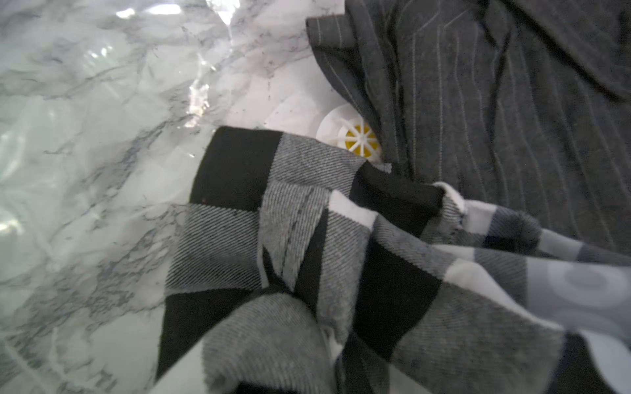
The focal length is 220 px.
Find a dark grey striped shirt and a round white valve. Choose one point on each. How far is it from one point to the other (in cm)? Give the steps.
Dark grey striped shirt: pixel (495, 119), depth ≈ 13.2 cm
Round white valve: pixel (336, 128), depth ≈ 14.1 cm
Offset across the image ≈ 9.4 cm
Depth offset = 14.1 - 13.2 = 0.9 cm
Straight-line distance = √(offset across the image² + depth offset²) = √(9.4² + 0.9²) = 9.4 cm
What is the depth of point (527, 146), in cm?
12.7
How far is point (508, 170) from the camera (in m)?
0.123
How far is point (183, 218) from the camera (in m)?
0.132
